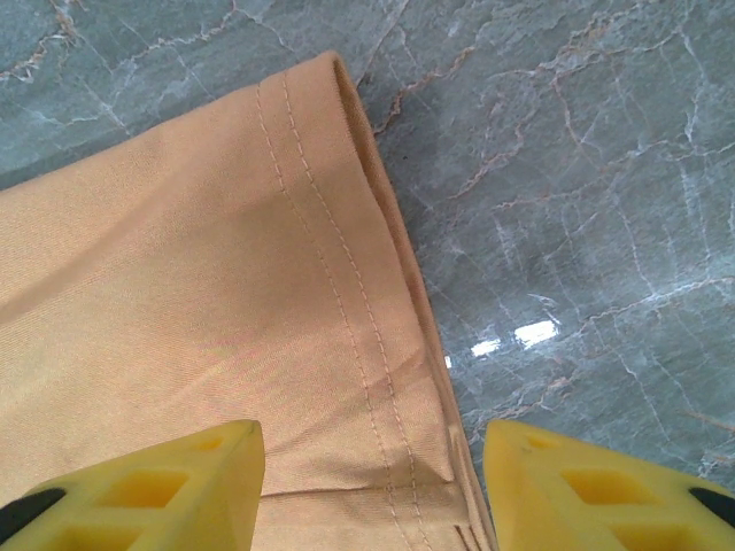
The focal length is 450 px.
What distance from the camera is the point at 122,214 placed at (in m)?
0.11

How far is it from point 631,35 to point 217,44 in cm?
9.6

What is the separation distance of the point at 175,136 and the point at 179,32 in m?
0.02

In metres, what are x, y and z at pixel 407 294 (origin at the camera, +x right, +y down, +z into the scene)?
(0.009, 0.006, 0.112)

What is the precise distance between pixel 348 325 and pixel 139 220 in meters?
0.06

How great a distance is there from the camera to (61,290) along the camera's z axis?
4.71 inches

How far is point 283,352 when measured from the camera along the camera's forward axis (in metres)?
0.12

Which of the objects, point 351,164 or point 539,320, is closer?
point 351,164

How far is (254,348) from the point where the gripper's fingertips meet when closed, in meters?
0.04

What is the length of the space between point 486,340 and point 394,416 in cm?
3.3

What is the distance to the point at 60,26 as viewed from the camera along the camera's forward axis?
103mm

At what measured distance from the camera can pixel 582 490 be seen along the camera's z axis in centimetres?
7.1

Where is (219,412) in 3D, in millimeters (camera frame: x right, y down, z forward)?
(-43, 40, 126)

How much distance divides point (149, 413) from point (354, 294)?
70 millimetres

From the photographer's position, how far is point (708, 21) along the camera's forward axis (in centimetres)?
10.1

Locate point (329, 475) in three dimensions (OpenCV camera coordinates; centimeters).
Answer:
(-1.2, 5.8, 12.7)

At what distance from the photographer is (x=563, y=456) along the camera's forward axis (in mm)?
73

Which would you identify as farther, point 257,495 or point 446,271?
point 446,271

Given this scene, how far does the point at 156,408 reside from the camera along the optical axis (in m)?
0.13

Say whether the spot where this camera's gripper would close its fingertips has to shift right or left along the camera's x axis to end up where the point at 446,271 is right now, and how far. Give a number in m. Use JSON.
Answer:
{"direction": "right", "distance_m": 0.019}

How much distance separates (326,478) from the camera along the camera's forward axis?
127mm

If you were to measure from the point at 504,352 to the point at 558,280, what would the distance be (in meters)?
0.03

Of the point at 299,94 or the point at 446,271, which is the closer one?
the point at 299,94

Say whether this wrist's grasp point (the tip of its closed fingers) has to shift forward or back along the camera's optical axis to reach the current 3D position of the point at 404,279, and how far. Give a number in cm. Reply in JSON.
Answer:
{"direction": "forward", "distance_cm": 2.0}

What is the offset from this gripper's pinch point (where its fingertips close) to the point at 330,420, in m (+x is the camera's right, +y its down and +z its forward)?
(-0.012, 0.005, 0.029)
